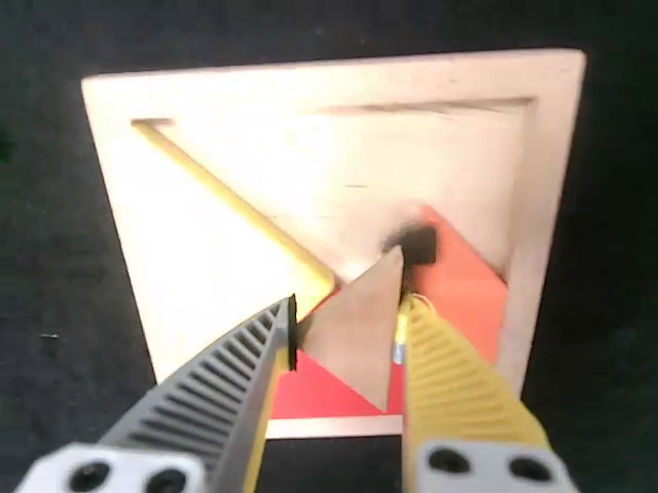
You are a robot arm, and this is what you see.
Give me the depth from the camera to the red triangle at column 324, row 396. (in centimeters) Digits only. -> 15.5
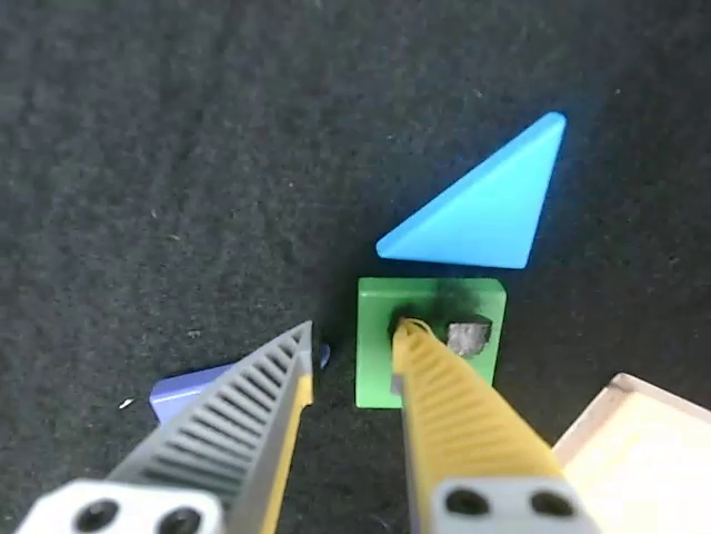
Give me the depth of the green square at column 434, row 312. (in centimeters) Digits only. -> 11.9
